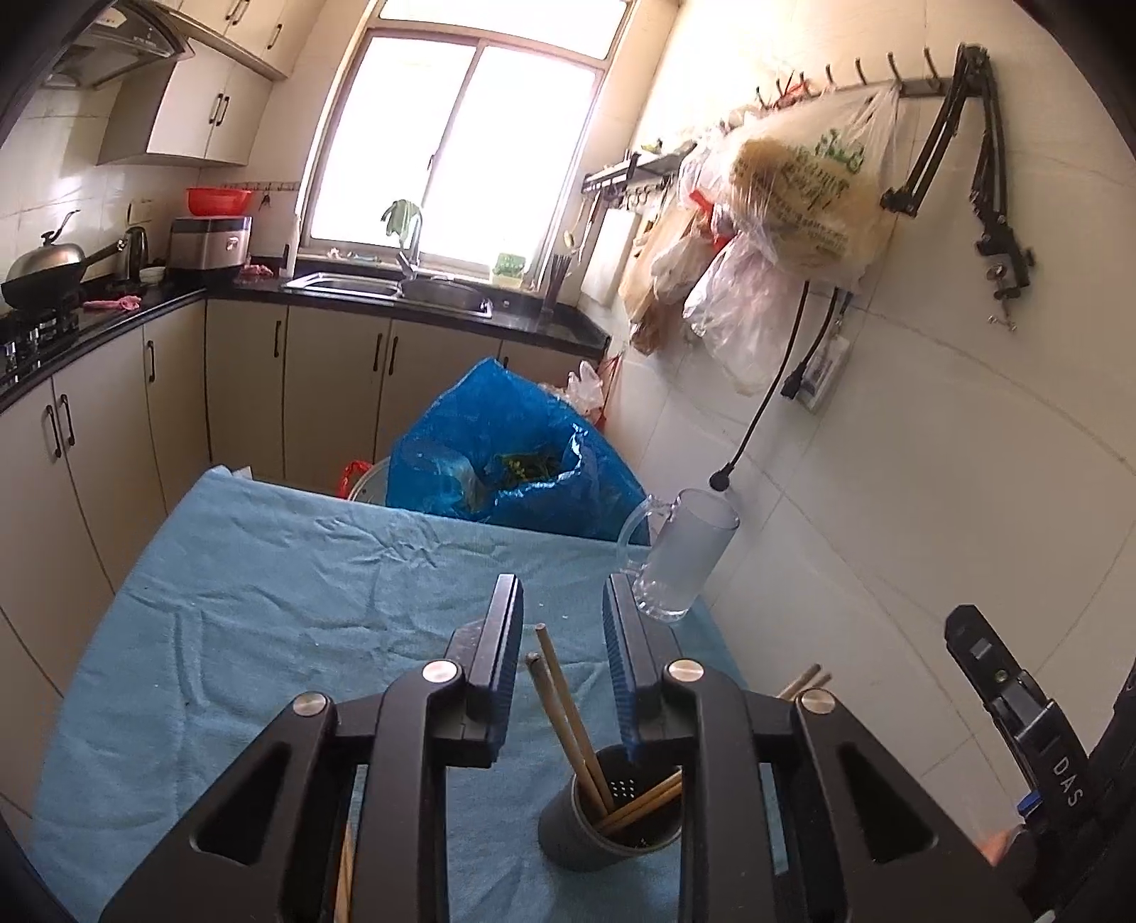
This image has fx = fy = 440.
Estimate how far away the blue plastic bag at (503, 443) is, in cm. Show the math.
Actual size ≈ 39.0 cm
Endpoints: (411, 429), (622, 462)
Size in pixels = sqrt((622 - 411)^2 + (462 - 429)^2) = 214 px
Distance from the camera = focal length * actual size / size in pixels = 440 * 39.0 / 214 = 80.2 cm
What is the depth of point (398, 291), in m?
1.397
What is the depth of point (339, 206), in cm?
150.0
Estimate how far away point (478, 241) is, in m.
1.722
